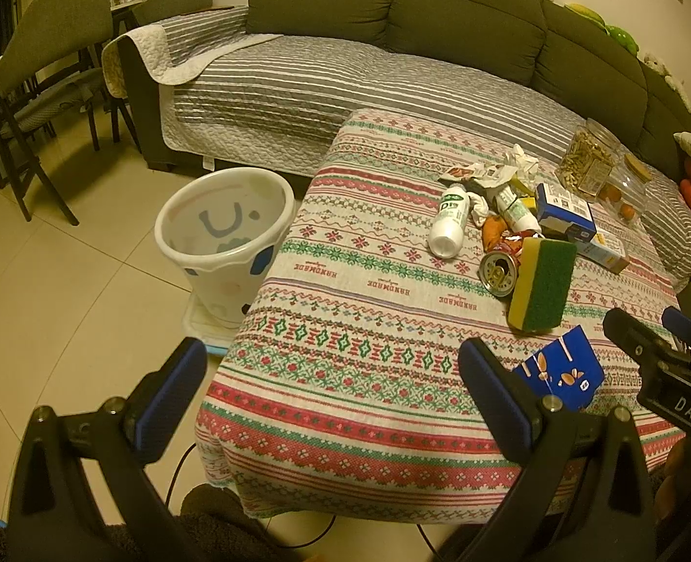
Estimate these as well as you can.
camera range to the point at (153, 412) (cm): 6.5
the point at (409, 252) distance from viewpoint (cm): 31.0
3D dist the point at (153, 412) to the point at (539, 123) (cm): 75.9
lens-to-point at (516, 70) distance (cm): 73.4
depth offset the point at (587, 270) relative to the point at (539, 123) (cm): -17.8
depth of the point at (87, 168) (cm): 87.0
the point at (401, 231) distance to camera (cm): 32.7
